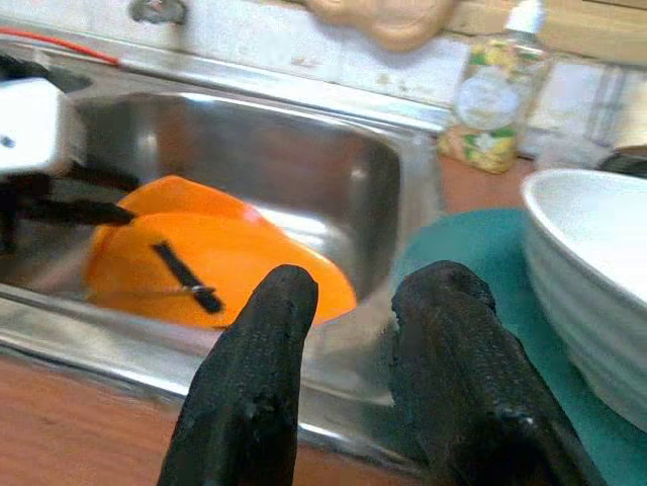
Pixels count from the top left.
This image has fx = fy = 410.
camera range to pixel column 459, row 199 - 35 centimeters
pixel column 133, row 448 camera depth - 13 centimeters
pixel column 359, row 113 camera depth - 52 centimeters
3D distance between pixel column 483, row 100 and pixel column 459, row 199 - 12 centimeters
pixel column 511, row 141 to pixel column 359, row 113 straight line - 19 centimeters
